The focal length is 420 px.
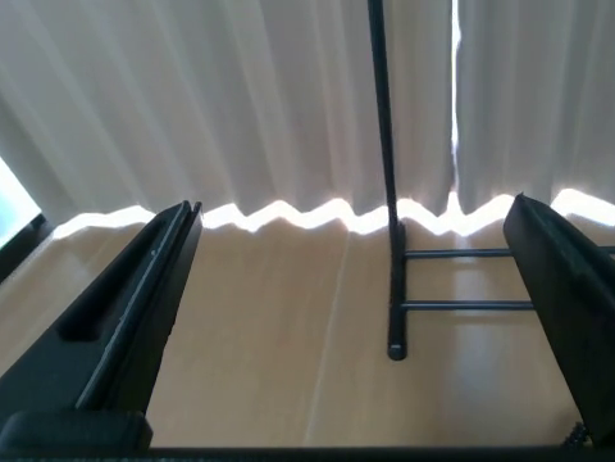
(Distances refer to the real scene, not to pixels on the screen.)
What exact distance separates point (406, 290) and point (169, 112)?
82.8cm

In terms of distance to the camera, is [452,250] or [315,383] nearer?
[315,383]

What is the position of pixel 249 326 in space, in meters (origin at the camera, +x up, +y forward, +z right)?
(-0.245, 1.095, -0.147)

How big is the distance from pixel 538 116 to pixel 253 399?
0.94 meters

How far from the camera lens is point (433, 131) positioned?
3.502ft

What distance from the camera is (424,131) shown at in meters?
1.08

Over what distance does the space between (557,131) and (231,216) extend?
38.72 inches

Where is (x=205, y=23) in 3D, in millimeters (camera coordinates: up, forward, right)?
(502, 1031, -244)

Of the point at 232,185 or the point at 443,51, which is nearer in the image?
the point at 443,51

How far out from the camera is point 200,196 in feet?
4.62

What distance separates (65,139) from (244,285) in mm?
777

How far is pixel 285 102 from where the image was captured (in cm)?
112.0

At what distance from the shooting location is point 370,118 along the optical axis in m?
1.08

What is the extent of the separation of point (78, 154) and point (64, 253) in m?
0.36

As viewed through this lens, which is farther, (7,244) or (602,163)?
(7,244)

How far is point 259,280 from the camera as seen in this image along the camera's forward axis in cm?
121.0

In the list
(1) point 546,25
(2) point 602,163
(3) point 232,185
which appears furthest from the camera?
(3) point 232,185

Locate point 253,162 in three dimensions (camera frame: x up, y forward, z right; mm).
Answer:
(209, 1294, -162)

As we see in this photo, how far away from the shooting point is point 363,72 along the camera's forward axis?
3.308 feet

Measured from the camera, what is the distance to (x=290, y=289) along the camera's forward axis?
115.8cm

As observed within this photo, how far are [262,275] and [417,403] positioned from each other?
1.836ft

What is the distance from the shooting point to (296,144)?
3.957 feet

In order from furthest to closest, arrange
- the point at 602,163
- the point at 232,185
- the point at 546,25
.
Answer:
the point at 232,185 → the point at 602,163 → the point at 546,25
